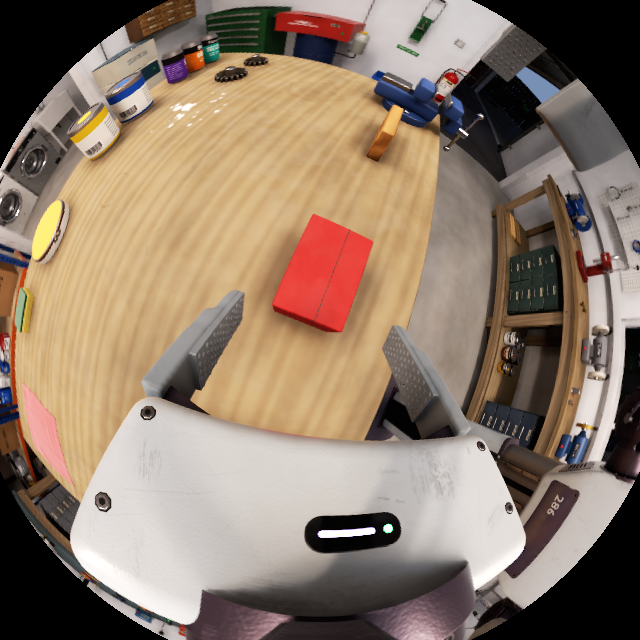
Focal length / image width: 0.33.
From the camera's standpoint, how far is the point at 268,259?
0.271 metres

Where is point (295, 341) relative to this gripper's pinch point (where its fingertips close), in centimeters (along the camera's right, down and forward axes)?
(-3.0, 2.6, 12.7)

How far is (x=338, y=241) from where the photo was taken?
21.6 cm

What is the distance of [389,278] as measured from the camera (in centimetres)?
30.3

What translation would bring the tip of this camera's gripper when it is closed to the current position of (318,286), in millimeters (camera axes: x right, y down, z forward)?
(0, -35, 64)

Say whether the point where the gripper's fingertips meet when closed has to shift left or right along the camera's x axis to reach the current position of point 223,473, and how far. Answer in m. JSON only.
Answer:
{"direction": "left", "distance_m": 0.017}

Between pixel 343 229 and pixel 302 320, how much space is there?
0.112 meters

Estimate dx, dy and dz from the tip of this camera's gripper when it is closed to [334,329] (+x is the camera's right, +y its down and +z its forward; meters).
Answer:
(0.016, 0.008, 0.066)

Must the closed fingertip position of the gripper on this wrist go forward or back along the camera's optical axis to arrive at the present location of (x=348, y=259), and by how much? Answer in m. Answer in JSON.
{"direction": "forward", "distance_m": 0.071}

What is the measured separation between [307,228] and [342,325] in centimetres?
10.8

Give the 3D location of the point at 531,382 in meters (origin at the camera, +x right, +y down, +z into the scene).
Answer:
(1.920, 0.567, 1.192)

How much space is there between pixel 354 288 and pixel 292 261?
0.227 feet

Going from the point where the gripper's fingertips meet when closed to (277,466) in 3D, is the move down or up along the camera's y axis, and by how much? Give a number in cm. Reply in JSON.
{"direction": "down", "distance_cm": 2.8}

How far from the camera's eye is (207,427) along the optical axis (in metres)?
0.038

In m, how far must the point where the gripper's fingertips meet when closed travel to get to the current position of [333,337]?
0.139

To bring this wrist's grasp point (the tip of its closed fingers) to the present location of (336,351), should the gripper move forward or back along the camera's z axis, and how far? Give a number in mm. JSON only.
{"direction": "forward", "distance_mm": 136}

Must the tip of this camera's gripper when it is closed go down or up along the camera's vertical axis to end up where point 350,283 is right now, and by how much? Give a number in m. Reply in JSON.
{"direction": "up", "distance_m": 0.040}

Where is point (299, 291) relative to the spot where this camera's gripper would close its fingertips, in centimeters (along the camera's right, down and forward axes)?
(-1.9, -3.0, 6.0)

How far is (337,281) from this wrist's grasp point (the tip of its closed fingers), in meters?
0.082

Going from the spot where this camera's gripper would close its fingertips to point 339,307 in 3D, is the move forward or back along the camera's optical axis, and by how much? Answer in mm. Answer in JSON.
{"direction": "forward", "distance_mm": 67}
